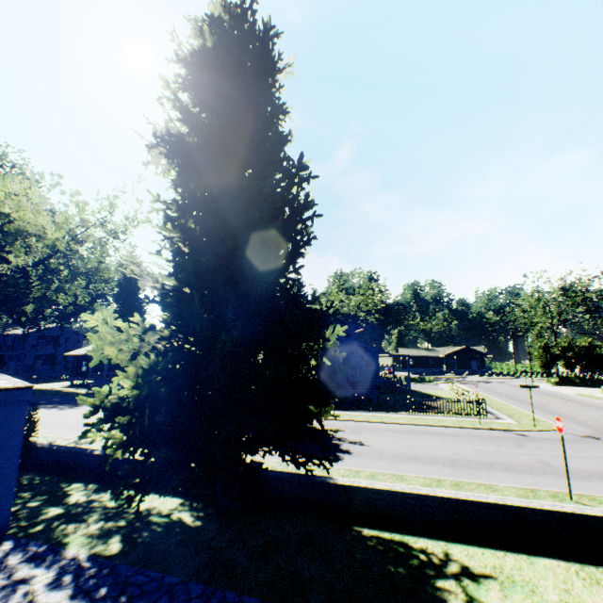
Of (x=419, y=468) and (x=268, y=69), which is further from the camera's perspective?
(x=419, y=468)

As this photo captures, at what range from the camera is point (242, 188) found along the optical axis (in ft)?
30.7

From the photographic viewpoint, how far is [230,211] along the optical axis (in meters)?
7.63

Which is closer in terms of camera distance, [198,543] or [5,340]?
[198,543]

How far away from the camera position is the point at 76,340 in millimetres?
60781

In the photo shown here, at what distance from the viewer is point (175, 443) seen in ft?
23.9

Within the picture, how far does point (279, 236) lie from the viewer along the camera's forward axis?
9602mm

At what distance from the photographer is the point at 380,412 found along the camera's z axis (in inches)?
888

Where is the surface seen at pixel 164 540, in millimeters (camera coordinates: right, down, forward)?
(-3190, 5558, 7016)

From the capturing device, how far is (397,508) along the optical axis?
7828 mm

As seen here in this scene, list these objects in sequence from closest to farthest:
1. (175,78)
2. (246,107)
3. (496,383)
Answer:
(246,107), (175,78), (496,383)

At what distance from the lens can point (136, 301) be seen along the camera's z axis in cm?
4956

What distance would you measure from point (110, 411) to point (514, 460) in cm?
1480

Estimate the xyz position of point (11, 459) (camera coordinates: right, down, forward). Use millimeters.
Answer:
(-7196, 3920, 7488)

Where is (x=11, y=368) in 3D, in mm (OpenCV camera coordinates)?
(-50419, 11723, 52469)

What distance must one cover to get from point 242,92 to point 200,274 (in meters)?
5.08

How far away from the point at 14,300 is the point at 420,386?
56931mm

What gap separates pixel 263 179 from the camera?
882 cm

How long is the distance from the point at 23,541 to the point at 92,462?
13.5 ft

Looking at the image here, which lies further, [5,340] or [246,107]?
[5,340]

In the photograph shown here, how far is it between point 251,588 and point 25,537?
580cm

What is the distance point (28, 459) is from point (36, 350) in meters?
55.8

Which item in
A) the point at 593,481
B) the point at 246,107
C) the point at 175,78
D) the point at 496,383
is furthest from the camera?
the point at 496,383
